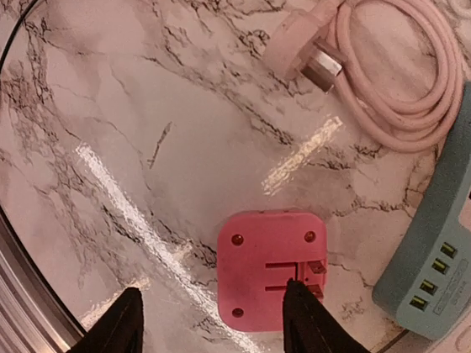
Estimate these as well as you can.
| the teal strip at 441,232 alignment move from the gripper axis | Right by 117 millimeters, then up by 4 millimeters |
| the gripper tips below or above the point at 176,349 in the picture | Above |
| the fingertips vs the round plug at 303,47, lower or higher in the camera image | Lower |
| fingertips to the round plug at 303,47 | Right by 43 millimeters, then up by 78 millimeters, then forward by 68 millimeters |
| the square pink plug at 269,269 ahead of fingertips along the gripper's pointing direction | 33 millimeters |
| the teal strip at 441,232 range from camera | 109 millimeters |
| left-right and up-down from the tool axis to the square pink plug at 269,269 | Right by 30 millimeters, then down by 21 millimeters |
